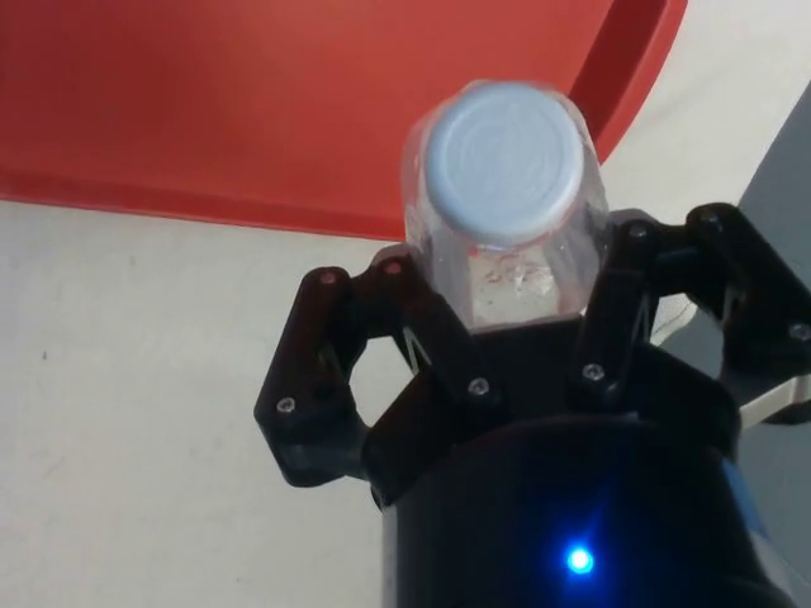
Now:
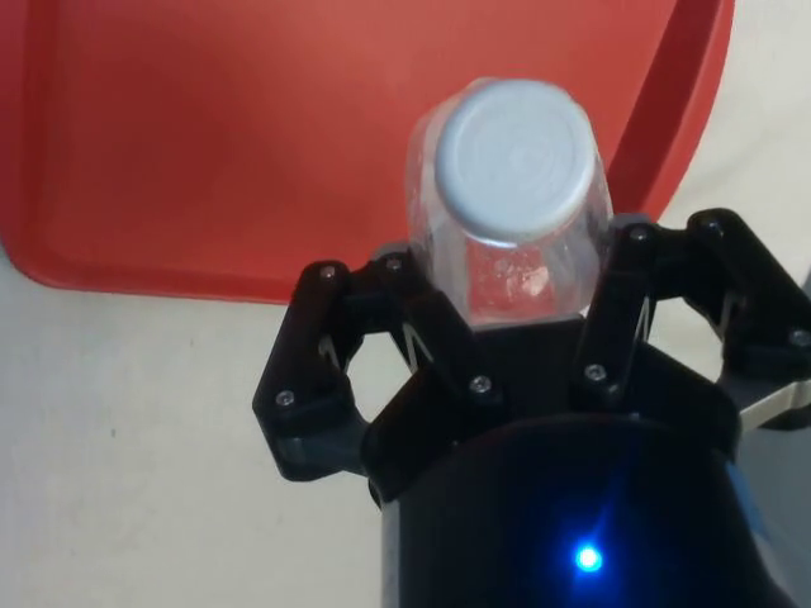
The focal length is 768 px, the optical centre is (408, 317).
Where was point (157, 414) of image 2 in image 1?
[94, 338]
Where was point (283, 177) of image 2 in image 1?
[242, 86]
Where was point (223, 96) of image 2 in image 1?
out of view
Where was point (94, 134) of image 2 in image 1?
[34, 23]
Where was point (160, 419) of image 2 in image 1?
[96, 344]
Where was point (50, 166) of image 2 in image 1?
out of view
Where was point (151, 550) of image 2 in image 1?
[82, 479]
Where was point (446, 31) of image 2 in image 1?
out of view
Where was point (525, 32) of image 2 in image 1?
out of view
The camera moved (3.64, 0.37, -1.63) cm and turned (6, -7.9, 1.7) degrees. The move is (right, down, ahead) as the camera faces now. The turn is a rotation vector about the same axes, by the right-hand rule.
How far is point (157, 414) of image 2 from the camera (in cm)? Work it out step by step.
Match in image 1: (94, 338)
Lens distortion: small
Without the rotation = (94, 338) rotated by (-6, 7.9, -1.7) degrees = (212, 424)
Shift in x = 212 - 157 = 55 px
Pixels from centre = 212 - 408 = -196 px
Depth = (focal length * move right - pixels from centre * move ahead) / shift = (768 * 3.64 - (-196) * (-1.63)) / 55 = (2795.52 - 319.48) / 55 = 2476.04 / 55 = 45.0 cm
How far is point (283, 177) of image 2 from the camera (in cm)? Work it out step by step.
Match in image 1: (242, 86)
Lens distortion: small
Without the rotation = (242, 86) rotated by (-6, 7.9, -1.7) degrees = (348, 178)
Shift in x = 348 - 283 = 65 px
Pixels from centre = 348 - 408 = -60 px
Depth = (focal length * move right - pixels from centre * move ahead) / shift = (768 * 3.64 - (-60) * (-1.63)) / 65 = (2795.52 - 97.8) / 65 = 2697.72 / 65 = 41.5 cm
